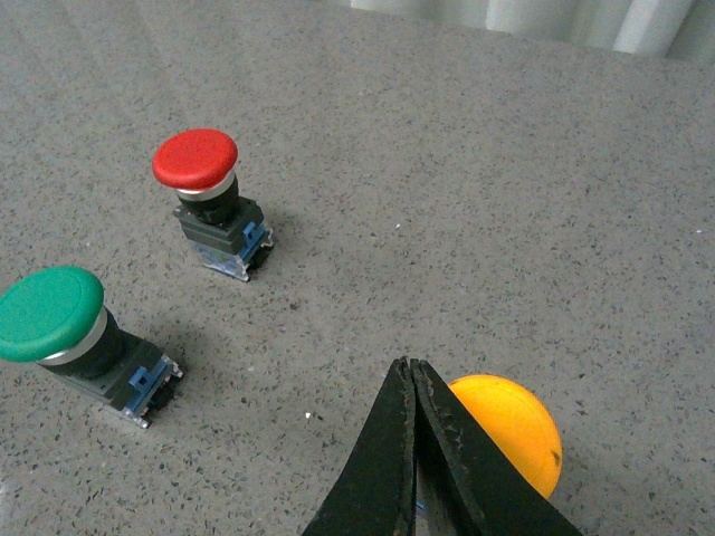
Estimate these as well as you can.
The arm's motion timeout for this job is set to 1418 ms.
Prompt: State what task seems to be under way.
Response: The gripper seems to be reaching for or handling one of the push buttons on the surface.

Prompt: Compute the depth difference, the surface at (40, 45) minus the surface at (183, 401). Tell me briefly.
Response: I'd say 22.1 cm.

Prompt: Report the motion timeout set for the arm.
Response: The motion timeout is 1418 ms.

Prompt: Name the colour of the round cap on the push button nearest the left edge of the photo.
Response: The cap is green.

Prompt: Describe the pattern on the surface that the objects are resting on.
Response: The surface is grey with fine, light and dark speckles.

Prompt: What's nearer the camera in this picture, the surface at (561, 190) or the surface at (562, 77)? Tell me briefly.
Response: It looks like the surface at (561, 190) is nearer.

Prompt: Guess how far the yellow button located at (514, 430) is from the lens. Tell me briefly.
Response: About 11.9 cm from the camera.

